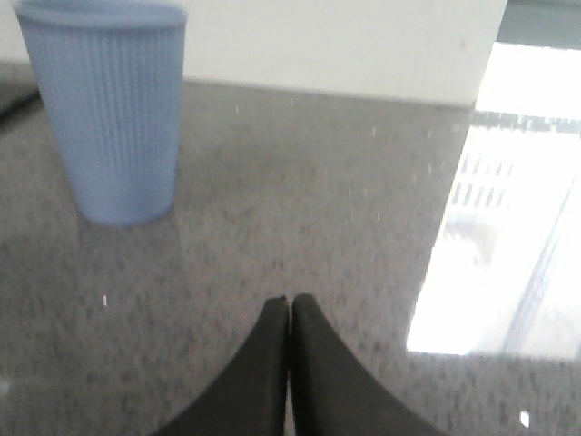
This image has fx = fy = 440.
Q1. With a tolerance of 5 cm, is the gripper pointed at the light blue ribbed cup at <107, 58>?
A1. No.

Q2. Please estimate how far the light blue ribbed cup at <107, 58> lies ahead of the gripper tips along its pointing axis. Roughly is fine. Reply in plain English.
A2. Along where the gripper points, the separation between its tips and the light blue ribbed cup at <107, 58> is 12 cm.

